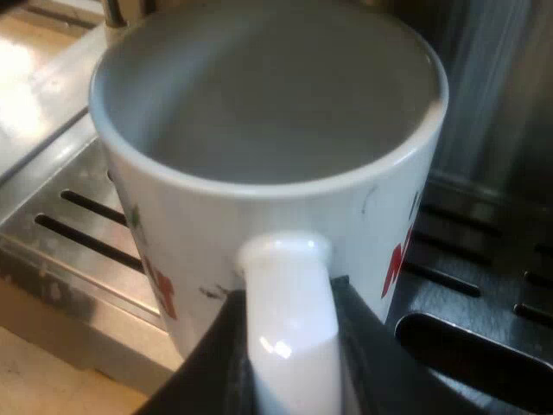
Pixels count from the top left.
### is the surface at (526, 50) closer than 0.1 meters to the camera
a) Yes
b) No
b

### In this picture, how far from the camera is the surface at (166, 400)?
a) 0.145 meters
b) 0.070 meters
b

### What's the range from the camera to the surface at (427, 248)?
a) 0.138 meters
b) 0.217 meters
b

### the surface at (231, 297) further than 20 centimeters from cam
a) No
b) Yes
a

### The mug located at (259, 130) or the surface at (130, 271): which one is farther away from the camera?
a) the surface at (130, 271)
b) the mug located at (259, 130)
a

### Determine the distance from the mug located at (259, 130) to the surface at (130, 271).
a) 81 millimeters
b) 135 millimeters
a

